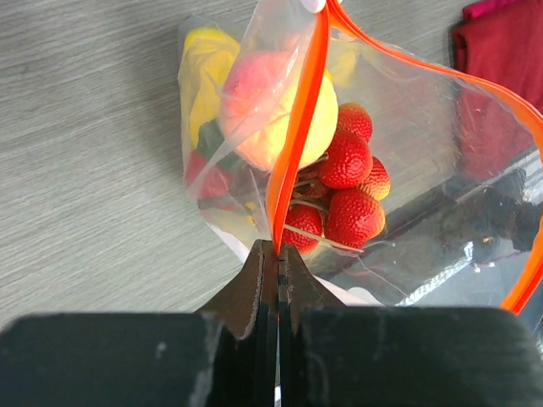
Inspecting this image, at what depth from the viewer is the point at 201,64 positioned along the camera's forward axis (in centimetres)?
27.9

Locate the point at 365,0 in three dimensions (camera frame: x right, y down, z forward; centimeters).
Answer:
(9.8, -21.1, 38.3)

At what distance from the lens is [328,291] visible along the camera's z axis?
93 millimetres

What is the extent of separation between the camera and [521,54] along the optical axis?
46.6cm

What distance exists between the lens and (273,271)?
0.109 m

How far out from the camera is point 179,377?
31 millimetres

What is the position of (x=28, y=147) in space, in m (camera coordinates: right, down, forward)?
(-0.182, -0.042, 0.285)

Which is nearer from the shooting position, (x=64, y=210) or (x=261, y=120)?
(x=261, y=120)

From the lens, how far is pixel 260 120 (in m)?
0.187

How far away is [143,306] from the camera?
1.195ft

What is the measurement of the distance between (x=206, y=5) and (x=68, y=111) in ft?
0.465

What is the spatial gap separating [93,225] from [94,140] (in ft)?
0.236

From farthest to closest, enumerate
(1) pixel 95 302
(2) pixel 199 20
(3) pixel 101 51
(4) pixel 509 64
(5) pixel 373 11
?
1. (4) pixel 509 64
2. (5) pixel 373 11
3. (1) pixel 95 302
4. (2) pixel 199 20
5. (3) pixel 101 51

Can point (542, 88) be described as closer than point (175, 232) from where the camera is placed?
No

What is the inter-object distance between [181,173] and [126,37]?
0.387 feet

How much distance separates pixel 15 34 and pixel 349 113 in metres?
0.239

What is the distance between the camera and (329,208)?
0.260m
